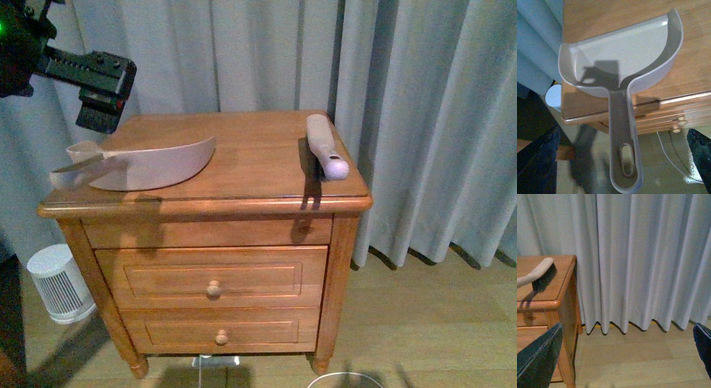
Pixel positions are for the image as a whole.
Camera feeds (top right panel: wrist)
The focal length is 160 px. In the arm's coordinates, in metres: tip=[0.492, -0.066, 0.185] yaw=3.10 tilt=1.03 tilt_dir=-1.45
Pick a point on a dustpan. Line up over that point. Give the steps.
Dustpan: pixel (621, 52)
Where the gripper would land: (634, 152)
Gap right in the picture ≈ -0.020 m
Gap up in the picture ≈ 0.202 m
Picture right, in the arm's axes = (cos(yaw), sin(yaw)) = (cos(3.10), sin(3.10)) = (-0.999, 0.042)
Picture up, in the arm's axes = (-sin(yaw), cos(yaw)) = (-0.042, -0.999)
Move = gap right × picture right + gap up × picture up = -0.020 × (-0.999, 0.042) + 0.202 × (-0.042, -0.999) = (0.011, -0.203) m
Goal = tip + move = (0.492, -0.066) + (0.011, -0.203) = (0.503, -0.269) m
Length of the move = √(0.011² + (-0.203)²) = 0.203 m
Lined up to begin with (within 0.02 m)? 0.203 ≥ 0.02, so no
